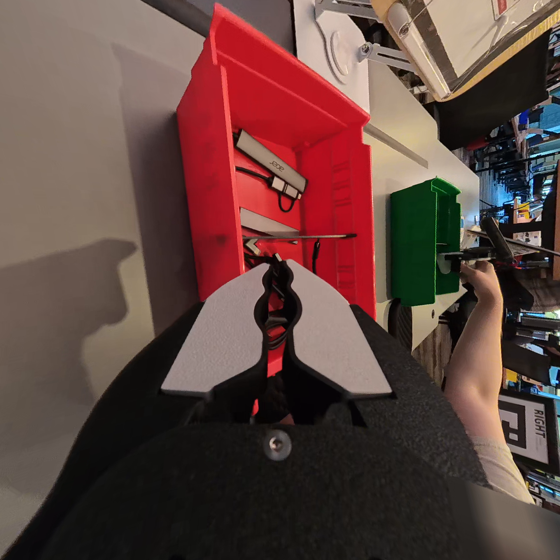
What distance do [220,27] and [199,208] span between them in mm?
125

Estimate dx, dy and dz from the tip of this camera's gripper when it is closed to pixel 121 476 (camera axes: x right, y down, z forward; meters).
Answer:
(-0.029, 0.046, -0.100)

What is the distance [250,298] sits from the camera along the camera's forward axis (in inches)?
3.83

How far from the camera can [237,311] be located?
0.090 metres

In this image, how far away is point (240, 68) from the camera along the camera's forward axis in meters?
0.195

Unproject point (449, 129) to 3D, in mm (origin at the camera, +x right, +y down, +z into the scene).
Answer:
(983, -868, 1359)

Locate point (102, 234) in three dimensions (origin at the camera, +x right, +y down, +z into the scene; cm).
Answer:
(-14.7, -3.8, 19.4)

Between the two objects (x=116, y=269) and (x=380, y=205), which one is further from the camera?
(x=380, y=205)

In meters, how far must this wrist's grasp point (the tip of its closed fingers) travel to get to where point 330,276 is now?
0.216

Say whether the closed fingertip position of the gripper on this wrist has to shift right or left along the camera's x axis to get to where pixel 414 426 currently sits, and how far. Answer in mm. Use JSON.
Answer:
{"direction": "right", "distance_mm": 33}

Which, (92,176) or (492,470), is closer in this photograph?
(92,176)

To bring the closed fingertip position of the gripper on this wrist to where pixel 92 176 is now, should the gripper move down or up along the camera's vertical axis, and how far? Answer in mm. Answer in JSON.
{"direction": "up", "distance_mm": 74}

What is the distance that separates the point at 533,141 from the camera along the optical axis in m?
4.642

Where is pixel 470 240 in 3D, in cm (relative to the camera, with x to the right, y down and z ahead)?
(86.0, -17.7, 106.0)

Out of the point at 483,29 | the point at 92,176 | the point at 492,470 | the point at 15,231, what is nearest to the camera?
the point at 15,231

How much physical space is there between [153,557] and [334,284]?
0.325 m

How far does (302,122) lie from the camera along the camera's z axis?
279 mm

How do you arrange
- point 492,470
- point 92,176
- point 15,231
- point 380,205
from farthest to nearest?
point 380,205 > point 492,470 > point 92,176 > point 15,231

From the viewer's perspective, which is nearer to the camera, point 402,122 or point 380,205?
point 380,205

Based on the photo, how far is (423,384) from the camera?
0.216 feet

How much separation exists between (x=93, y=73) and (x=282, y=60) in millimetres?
151

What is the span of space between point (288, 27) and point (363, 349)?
45.6 cm

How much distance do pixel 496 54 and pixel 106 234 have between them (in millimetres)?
595

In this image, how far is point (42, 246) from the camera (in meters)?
0.170

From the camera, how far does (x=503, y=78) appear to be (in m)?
1.115

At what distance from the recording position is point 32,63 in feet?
0.537

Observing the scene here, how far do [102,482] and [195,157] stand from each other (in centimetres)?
22.2
